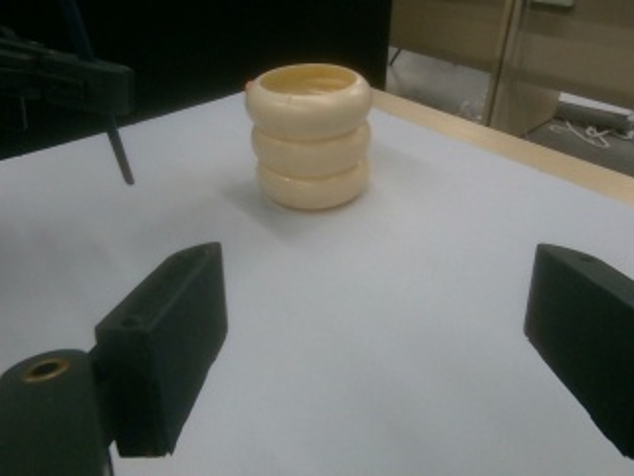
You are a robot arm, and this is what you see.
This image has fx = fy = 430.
What would you say the width of the cream holder at pixel (310, 100) is?
=> 0.10 m
How far away from the viewer does the cream holder at pixel (310, 100) sit?
=> 0.31 m
